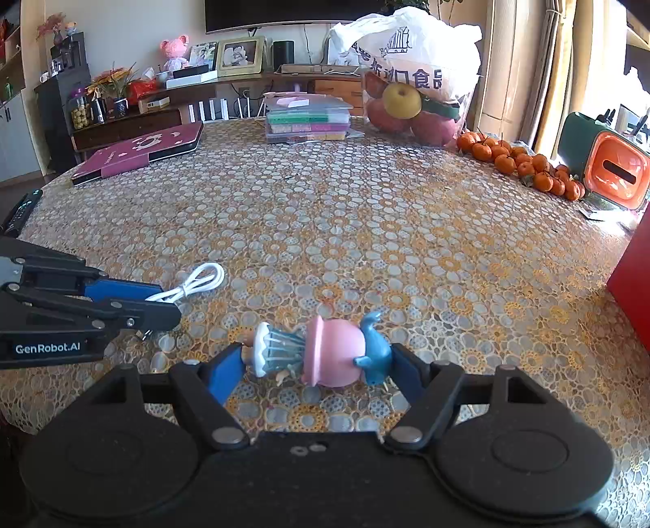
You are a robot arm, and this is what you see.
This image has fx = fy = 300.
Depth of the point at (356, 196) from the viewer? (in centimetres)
approximately 31.6 centimetres
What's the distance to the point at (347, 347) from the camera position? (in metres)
approximately 0.124 metres
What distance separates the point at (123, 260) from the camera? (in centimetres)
approximately 23.8 centimetres
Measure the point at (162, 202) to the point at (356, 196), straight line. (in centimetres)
approximately 22.5 centimetres
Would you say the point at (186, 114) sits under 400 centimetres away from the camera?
yes
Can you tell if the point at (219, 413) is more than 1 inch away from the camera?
yes
